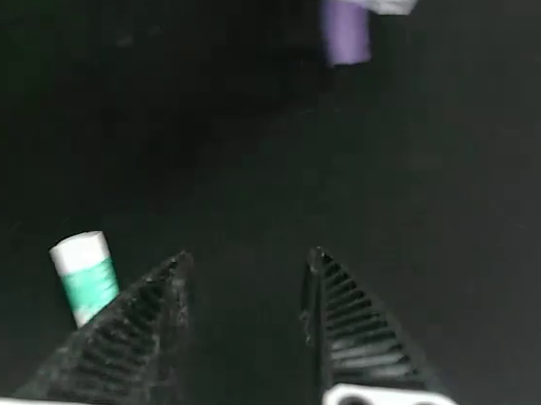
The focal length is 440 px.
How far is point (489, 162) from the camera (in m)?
0.299
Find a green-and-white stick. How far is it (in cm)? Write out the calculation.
Pixel: (83, 277)
Opposite edges: (63, 286), (112, 267)
Size in the image = sqrt((112 - 63)^2 + (286 - 267)^2) = 53 px
Actual size: about 2.4 cm
Distance from the camera = focal length * actual size / size in the image = 440 * 2.4 / 53 = 19.9 cm
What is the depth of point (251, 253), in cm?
24.4
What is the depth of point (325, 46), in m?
0.253
